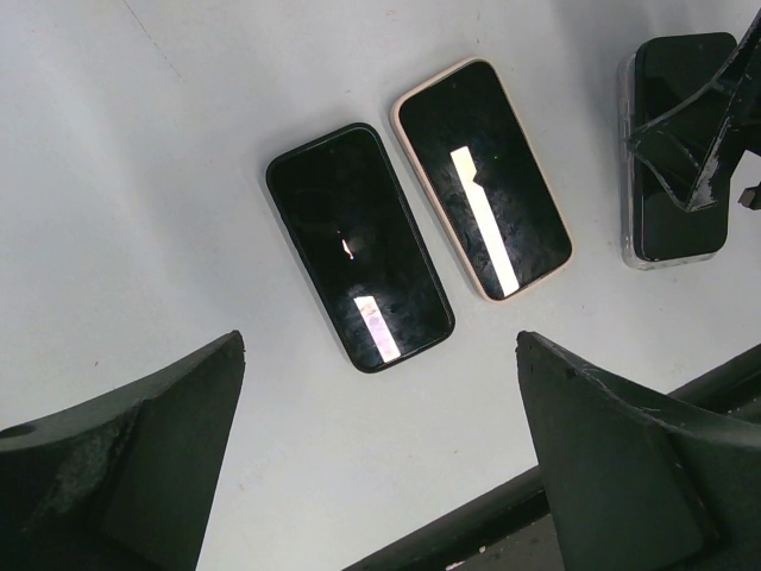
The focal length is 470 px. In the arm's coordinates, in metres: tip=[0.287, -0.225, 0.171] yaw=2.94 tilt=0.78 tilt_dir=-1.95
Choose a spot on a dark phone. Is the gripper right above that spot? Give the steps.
Dark phone: at (672, 66)
Spot straight below the gripper: (341, 289)
Offset right in the picture ≈ 0.217 m
Offset up in the picture ≈ 0.141 m
Picture right, in the arm's axes = (cos(yaw), sin(yaw)) = (cos(2.94), sin(2.94)) = (-0.980, 0.200)
Picture up, in the arm's axes = (-sin(yaw), cos(yaw)) = (-0.200, -0.980)
Move = offset right * picture right + offset up * picture up = 0.217 * (-0.980, 0.200) + 0.141 * (-0.200, -0.980) = (-0.241, -0.095) m
Goal = tip + move = (0.287, -0.225) + (-0.241, -0.095) = (0.046, -0.320) m
Length of the move = sqrt((-0.241)^2 + (-0.095)^2) = 0.259 m
Lined up (within 0.02 m)? 0.259 >= 0.02, so no
